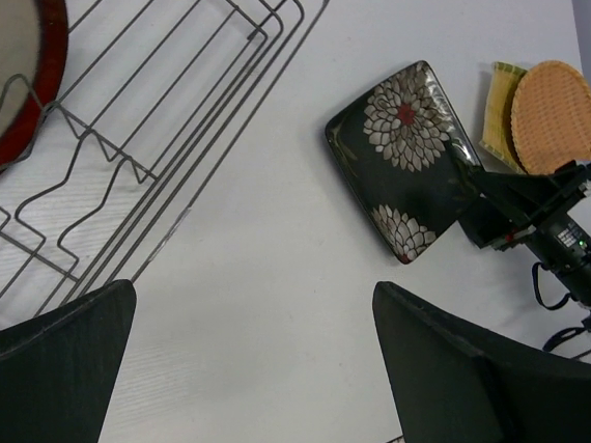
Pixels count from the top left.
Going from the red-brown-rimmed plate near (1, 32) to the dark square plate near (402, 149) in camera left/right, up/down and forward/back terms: 36.0 cm to the right, 4.3 cm down and 19.3 cm forward.
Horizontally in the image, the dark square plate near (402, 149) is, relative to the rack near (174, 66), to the right.
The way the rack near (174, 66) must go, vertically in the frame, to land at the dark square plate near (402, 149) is down.
